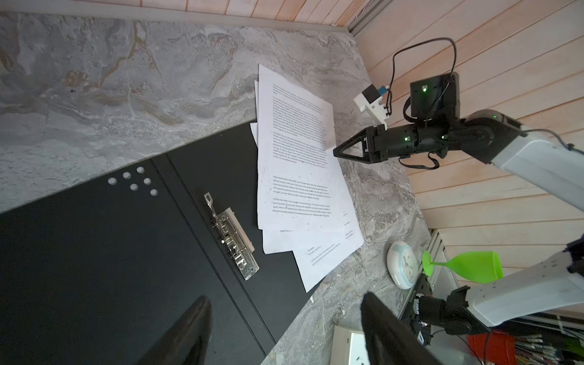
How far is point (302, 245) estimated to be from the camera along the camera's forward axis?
37.7 centimetres

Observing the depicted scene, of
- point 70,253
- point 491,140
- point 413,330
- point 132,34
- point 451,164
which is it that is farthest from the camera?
point 451,164

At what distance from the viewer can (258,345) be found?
0.298 metres

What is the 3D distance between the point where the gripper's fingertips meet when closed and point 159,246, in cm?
22.0

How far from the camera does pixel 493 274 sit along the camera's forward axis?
1.696 feet

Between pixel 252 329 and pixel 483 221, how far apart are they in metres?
0.785

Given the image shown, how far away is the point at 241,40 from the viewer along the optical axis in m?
0.387

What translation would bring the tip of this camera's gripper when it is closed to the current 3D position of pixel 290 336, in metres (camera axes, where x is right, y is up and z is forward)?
(0.007, -0.175, 0.237)

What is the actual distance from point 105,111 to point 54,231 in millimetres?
134

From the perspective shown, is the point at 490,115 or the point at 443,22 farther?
the point at 443,22

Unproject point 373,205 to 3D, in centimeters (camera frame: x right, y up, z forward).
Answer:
(23.3, -4.3, 54.3)

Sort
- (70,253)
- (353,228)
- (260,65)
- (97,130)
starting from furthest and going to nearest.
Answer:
1. (353,228)
2. (260,65)
3. (97,130)
4. (70,253)

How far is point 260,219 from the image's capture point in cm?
33.6

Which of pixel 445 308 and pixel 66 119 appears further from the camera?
pixel 445 308

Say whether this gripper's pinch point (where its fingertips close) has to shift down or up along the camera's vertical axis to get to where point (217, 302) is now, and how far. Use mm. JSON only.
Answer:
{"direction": "down", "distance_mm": 94}

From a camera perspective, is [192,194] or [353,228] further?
[353,228]

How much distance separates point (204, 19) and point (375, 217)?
0.546 m

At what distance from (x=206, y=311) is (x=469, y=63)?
793 mm

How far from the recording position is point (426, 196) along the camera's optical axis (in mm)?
747

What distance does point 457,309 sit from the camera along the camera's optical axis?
476 millimetres

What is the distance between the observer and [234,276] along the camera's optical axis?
0.296 m

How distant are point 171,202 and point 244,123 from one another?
0.169m

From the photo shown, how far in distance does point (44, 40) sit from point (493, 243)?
1.090 metres

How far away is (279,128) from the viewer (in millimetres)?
399

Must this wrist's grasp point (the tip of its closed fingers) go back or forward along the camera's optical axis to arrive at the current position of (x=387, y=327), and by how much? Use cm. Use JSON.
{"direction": "back", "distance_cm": 2.3}

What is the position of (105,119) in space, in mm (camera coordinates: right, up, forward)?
(-216, 77, 244)

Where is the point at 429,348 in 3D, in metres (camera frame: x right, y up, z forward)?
(0.401, -0.419, 0.570)
